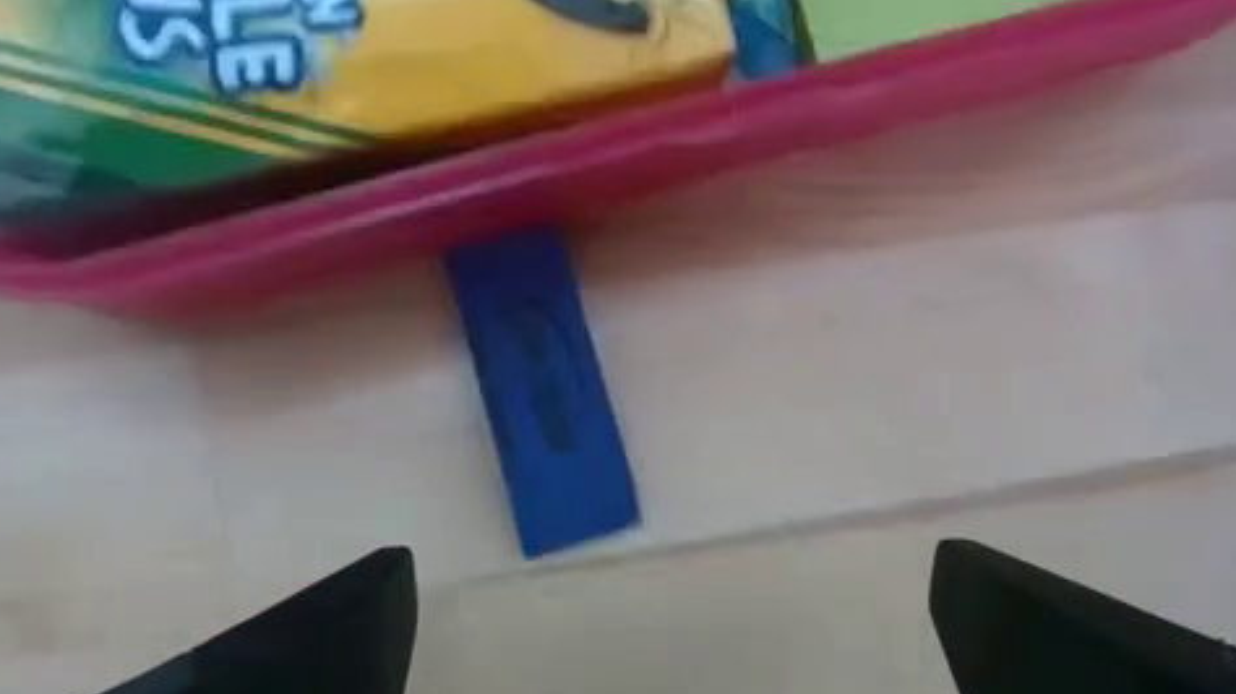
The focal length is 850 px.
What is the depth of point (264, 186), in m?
0.104
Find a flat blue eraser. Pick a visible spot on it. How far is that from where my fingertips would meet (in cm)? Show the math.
Where the fingertips would meet: at (670, 582), depth ~ 11.0 cm
Flat blue eraser: at (541, 392), depth ~ 13.2 cm
Forward = object depth - fingertip depth = 13.2 - 11.0 = 2.2 cm
Right of the fingertips ~ -1.8 cm
Down from the fingertips ~ -2.6 cm
Distance = sqrt(forward**2 + right**2 + down**2) = sqrt(2.2**2 + (-1.8)**2 + (-2.6)**2) = 3.9 cm
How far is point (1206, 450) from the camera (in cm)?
14.6
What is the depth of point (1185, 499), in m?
0.145
